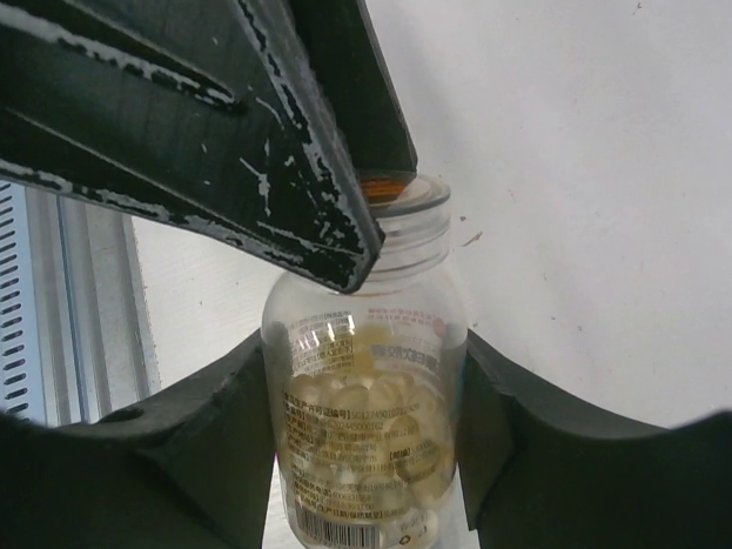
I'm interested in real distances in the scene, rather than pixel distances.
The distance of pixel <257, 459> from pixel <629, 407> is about 0.236 m.
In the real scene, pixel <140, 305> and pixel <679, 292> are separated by 0.361 m, point to point.
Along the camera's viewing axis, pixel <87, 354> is 0.332 m out.
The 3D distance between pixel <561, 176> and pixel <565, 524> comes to 0.280 m.
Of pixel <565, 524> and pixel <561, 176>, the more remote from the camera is pixel <561, 176>.
